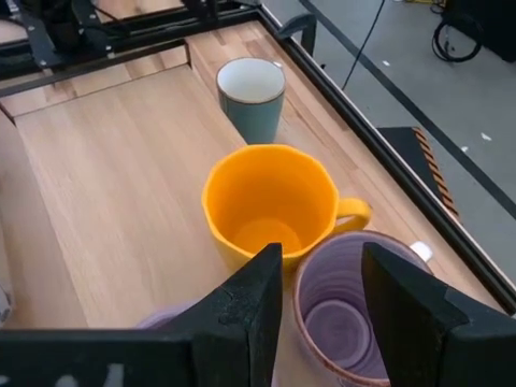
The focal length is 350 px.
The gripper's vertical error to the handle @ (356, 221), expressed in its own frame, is 4.9 cm down.
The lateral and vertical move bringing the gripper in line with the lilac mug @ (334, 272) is 1.8 cm right and 7.6 cm down.
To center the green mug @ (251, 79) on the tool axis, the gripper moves 7.0 cm left and 3.8 cm up.
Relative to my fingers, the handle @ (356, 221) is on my right.
